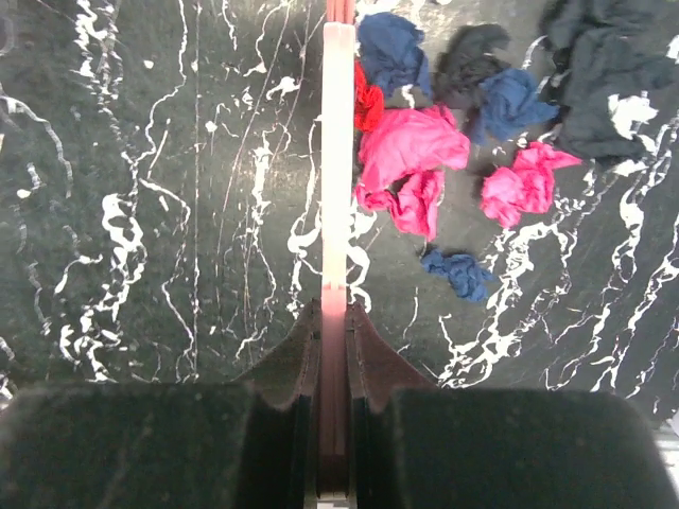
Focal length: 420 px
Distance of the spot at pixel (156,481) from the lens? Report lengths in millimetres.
30 mm
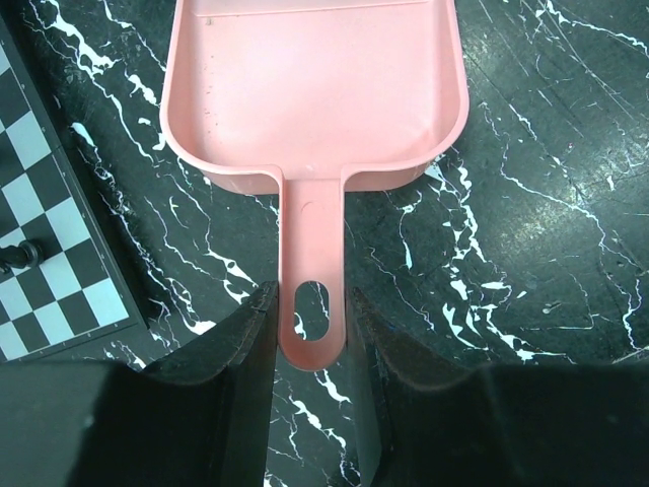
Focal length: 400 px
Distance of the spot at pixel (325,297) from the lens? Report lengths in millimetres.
285 mm
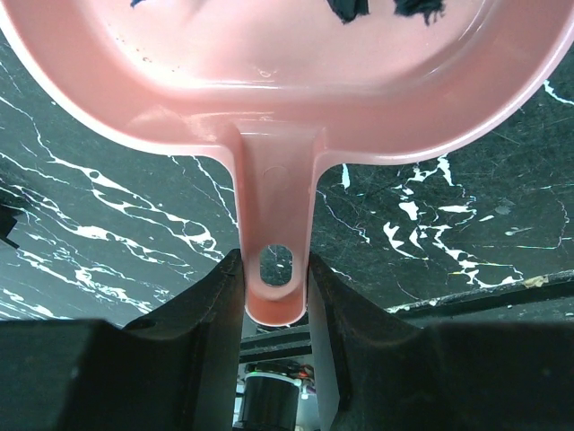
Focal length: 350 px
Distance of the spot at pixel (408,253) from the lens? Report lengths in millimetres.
197 mm
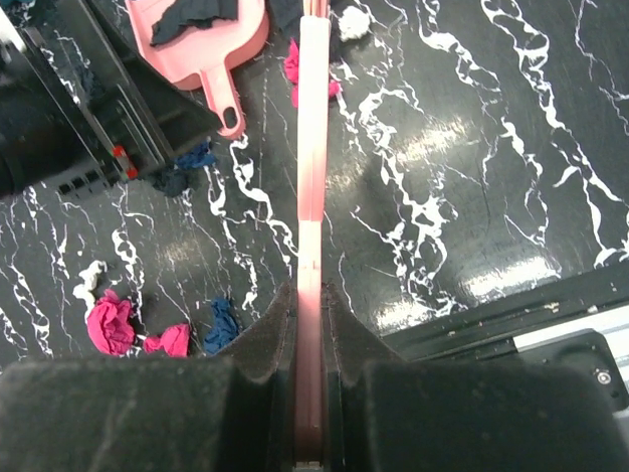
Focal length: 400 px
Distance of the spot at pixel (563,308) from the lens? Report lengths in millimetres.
338 mm
